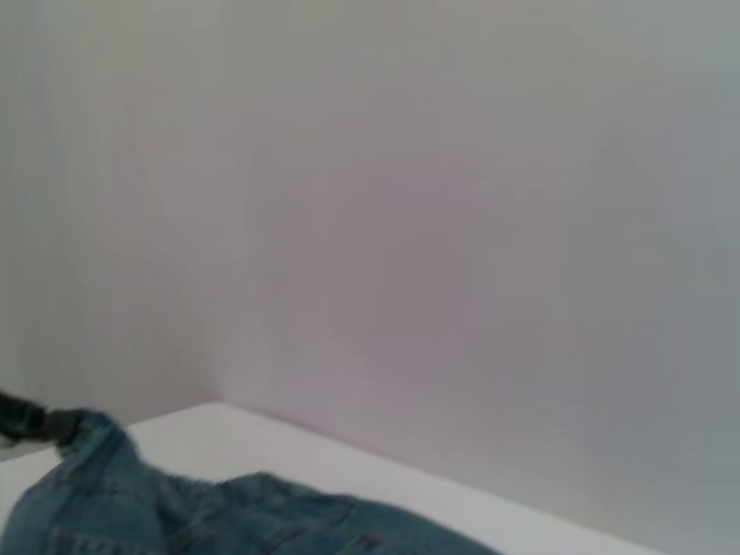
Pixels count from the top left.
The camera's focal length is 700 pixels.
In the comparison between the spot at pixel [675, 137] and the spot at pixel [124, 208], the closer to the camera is the spot at pixel [675, 137].
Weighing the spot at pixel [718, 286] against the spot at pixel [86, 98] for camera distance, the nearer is the spot at pixel [718, 286].
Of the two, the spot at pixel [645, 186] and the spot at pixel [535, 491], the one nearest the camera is the spot at pixel [645, 186].
